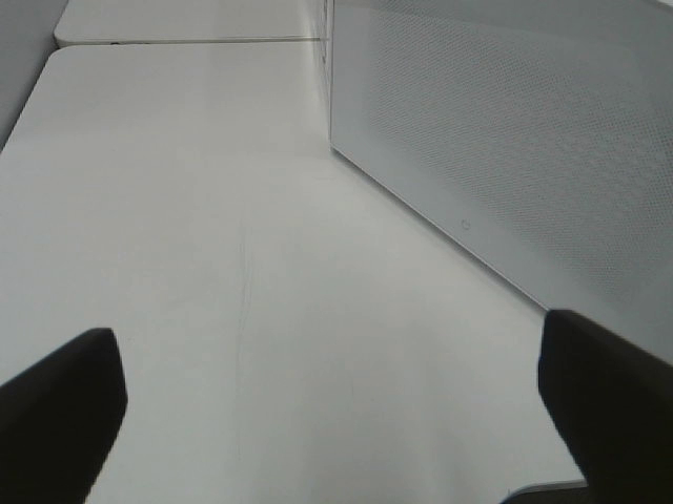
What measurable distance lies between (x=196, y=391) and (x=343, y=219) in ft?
0.660

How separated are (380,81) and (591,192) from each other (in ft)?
0.646

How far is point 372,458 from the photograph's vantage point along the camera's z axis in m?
0.345

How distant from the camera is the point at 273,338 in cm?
40.4

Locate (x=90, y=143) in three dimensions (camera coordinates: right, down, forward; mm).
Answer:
(-262, -92, 562)

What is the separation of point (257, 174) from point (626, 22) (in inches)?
13.80

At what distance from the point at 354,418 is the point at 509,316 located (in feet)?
0.498

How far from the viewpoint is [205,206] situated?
1.641 ft

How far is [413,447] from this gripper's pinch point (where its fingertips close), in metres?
0.261

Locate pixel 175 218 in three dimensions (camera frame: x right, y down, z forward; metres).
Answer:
(-0.150, -0.010, 0.488)

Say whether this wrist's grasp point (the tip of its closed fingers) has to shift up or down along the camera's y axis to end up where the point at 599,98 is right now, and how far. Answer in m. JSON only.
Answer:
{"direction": "up", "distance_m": 0.107}

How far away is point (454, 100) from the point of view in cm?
39.0

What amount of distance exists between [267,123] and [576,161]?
35.3 cm

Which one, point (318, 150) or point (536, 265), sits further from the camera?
point (318, 150)

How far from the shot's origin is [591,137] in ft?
1.039

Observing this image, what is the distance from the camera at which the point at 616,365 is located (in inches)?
3.67

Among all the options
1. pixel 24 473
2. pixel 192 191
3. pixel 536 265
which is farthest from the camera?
pixel 192 191

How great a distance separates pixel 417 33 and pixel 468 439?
0.959 ft

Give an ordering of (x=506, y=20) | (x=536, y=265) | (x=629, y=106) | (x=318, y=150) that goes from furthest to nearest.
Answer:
(x=318, y=150) > (x=536, y=265) > (x=506, y=20) > (x=629, y=106)

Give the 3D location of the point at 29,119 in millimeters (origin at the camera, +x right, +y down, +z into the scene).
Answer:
(-342, -124, 589)

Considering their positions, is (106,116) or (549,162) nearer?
(549,162)

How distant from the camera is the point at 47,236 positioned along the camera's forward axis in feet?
1.548

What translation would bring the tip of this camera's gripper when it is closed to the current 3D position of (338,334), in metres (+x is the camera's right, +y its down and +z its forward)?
(0.003, 0.051, 0.286)

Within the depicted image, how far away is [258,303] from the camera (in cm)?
42.5

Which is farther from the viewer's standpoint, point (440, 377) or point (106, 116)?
point (106, 116)

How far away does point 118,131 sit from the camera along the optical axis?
1.890 ft

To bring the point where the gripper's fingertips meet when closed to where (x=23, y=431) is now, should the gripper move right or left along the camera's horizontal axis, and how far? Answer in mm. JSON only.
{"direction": "left", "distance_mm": 50}
